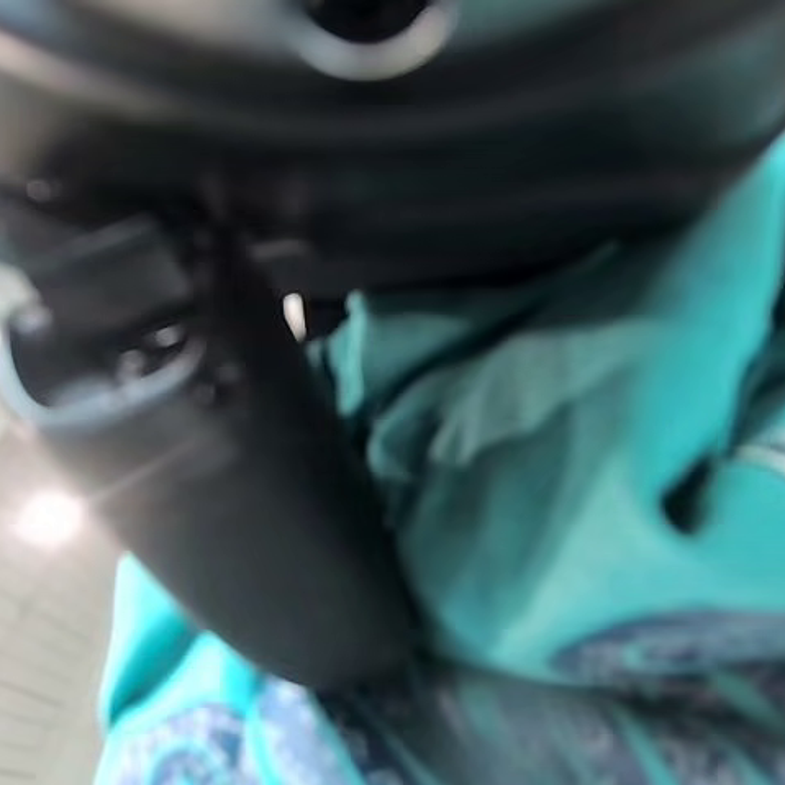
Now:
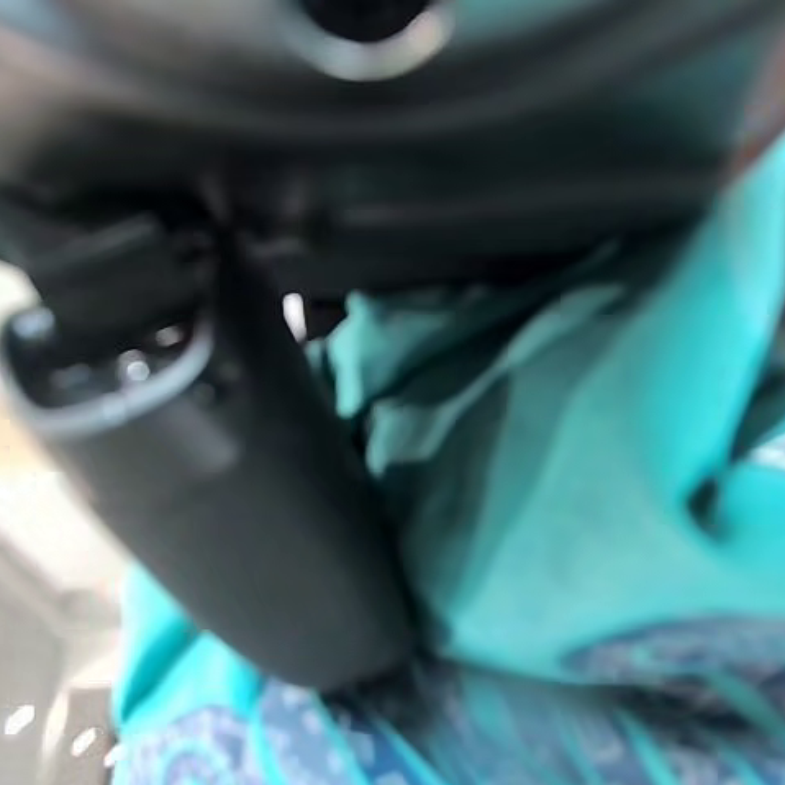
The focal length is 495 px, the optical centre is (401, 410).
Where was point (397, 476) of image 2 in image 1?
on the gripper
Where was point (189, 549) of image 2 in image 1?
on the gripper
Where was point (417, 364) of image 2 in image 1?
moved
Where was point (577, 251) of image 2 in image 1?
on the gripper
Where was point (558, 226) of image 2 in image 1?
on the gripper
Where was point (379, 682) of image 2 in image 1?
on the gripper
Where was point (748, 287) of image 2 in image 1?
moved
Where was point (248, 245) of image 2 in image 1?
on the gripper
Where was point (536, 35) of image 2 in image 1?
on the gripper
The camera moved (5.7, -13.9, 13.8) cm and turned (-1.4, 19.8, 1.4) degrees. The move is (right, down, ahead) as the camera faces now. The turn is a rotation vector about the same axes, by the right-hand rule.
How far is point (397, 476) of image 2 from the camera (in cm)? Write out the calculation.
Same point in image 1: it moves with the camera, so can't triangulate
Estimated depth ≈ 8.8 cm
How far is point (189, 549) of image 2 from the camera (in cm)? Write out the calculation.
Same point in image 1: it moves with the camera, so can't triangulate
Estimated depth ≈ 6.8 cm
